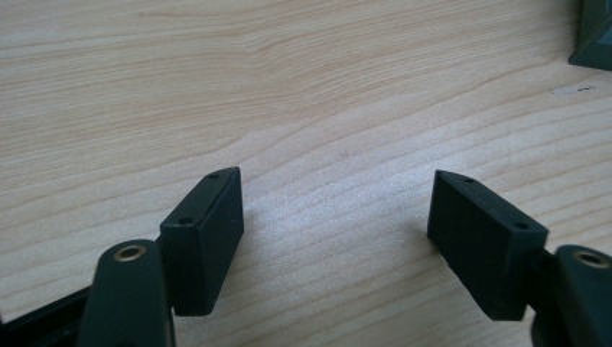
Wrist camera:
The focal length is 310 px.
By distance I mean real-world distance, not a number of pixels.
The spot at pixel (413, 313) lies at a distance from the spot at pixel (308, 236) of about 41 mm.
The spot at pixel (308, 236) is at a depth of 108 mm.
The spot at pixel (596, 139) and the spot at pixel (303, 158) sit about 123 mm from each other.
The spot at pixel (163, 175) has a depth from the camera of 118 mm.
Seen from the camera, the spot at pixel (471, 193) lies at a depth of 78 mm.
The camera sees the spot at pixel (413, 313) at a depth of 96 mm.
In terms of distance to the camera, between the spot at pixel (303, 158) and the spot at pixel (354, 45) the larger belongs to the spot at pixel (354, 45).
Going straight from the spot at pixel (471, 193) to the spot at pixel (354, 45) covers 106 mm.
